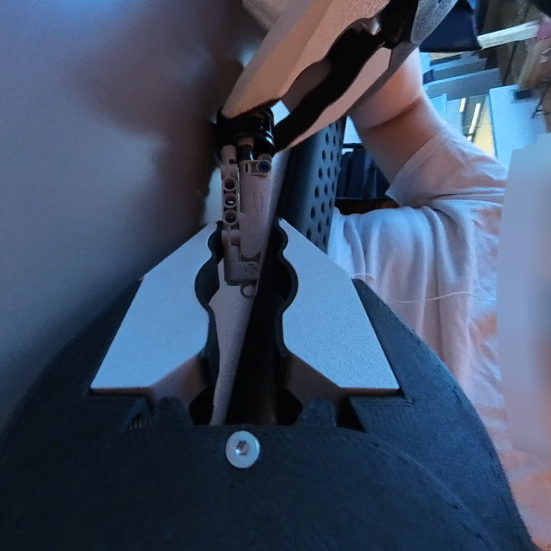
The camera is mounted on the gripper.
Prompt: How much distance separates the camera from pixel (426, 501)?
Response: The depth is 50mm.

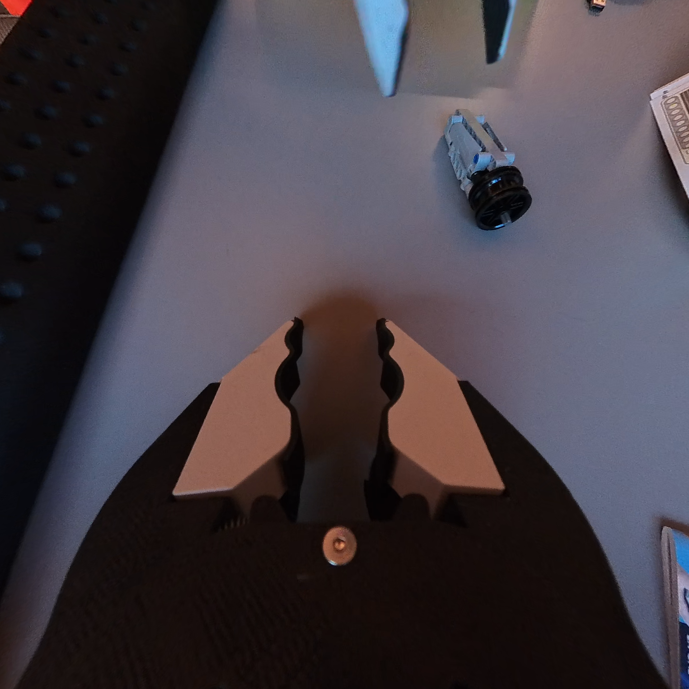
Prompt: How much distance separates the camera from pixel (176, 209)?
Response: The depth is 171mm.

